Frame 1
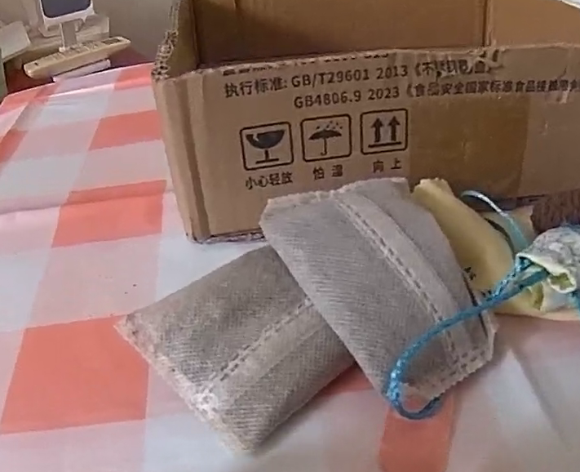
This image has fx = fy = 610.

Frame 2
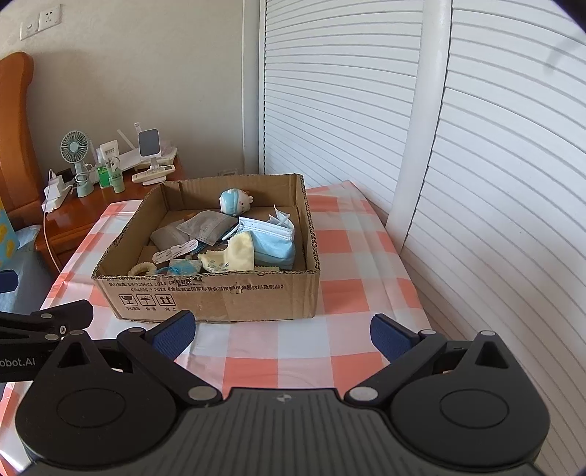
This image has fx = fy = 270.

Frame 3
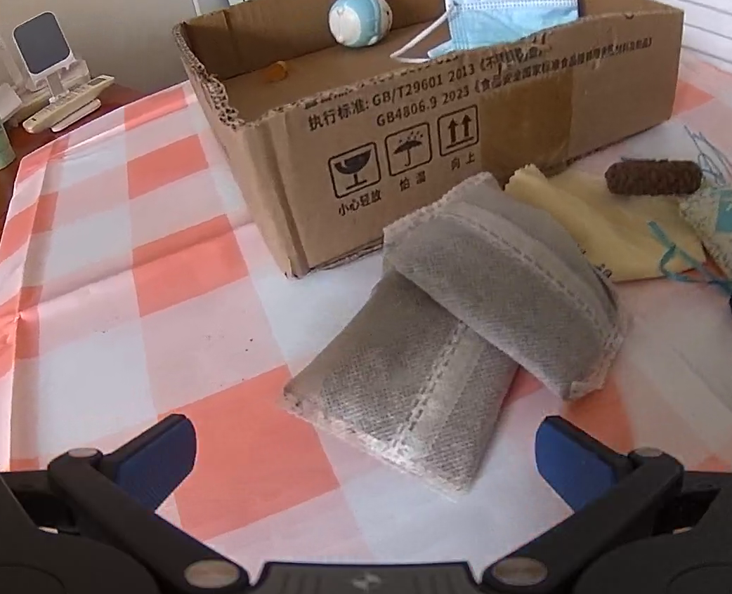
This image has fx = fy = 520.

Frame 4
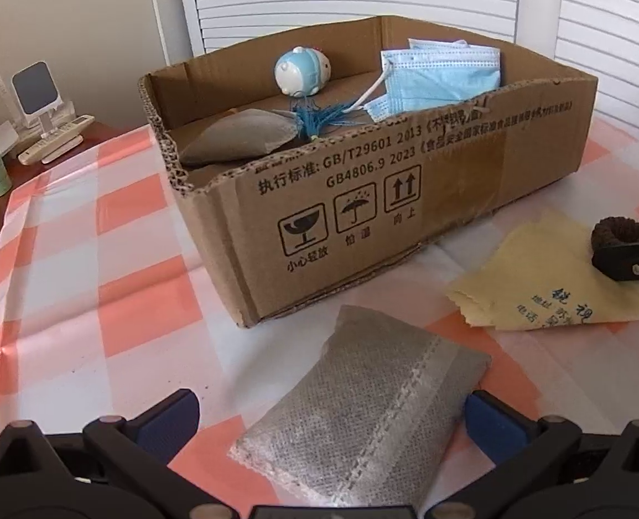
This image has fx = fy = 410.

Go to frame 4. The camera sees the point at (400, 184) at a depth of 0.18 m.
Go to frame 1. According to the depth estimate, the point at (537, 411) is 0.18 m from the camera.
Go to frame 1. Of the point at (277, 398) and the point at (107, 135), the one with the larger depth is the point at (107, 135).
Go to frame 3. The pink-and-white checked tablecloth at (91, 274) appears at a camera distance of 0.25 m.
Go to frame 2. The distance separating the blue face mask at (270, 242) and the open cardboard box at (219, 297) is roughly 0.10 m.
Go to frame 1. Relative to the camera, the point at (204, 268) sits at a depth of 0.26 m.
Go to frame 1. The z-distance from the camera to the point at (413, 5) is 0.46 m.
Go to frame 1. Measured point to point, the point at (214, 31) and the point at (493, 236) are 0.30 m apart.
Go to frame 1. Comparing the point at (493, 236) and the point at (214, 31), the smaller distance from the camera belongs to the point at (493, 236).
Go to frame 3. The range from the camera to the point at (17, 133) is 0.60 m.
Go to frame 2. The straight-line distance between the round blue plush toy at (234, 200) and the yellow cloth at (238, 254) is 0.13 m.
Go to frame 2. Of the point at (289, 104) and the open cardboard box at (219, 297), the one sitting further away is the point at (289, 104).
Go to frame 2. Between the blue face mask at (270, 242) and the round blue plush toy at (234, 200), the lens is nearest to the blue face mask.
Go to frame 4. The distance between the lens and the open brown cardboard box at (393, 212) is 0.18 m.
